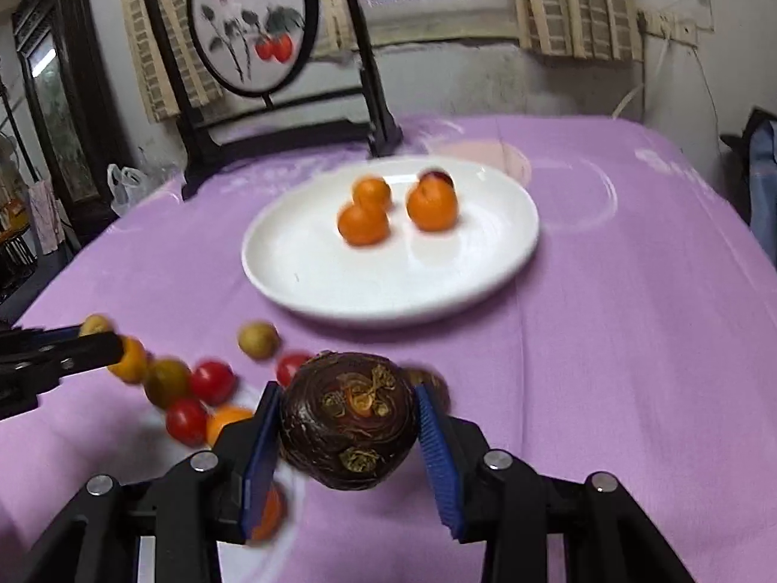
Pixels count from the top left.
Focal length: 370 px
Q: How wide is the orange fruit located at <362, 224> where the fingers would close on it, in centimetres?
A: Approximately 4.4 centimetres
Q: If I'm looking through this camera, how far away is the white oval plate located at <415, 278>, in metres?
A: Approximately 0.279 metres
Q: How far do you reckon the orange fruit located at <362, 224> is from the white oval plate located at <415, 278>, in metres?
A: Approximately 0.068 metres
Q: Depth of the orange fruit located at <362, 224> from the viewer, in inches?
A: Approximately 12.1 inches
